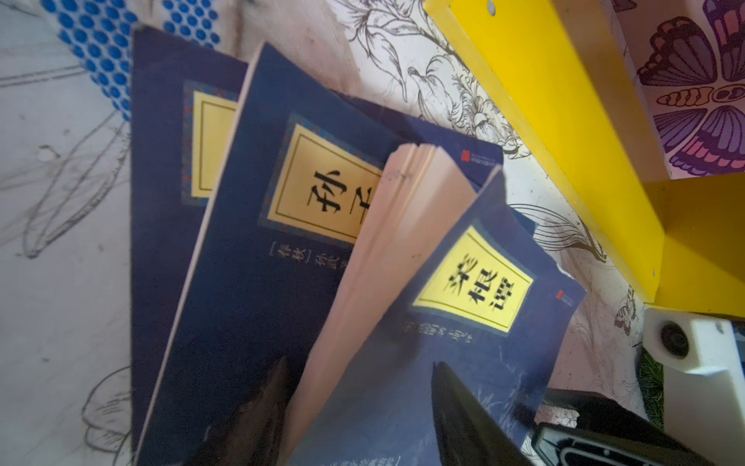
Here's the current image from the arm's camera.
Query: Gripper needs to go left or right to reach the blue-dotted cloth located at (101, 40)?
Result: left
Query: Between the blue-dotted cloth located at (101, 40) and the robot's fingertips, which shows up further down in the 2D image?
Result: the robot's fingertips
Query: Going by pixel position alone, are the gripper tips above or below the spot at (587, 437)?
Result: above
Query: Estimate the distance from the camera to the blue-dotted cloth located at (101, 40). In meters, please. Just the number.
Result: 0.08
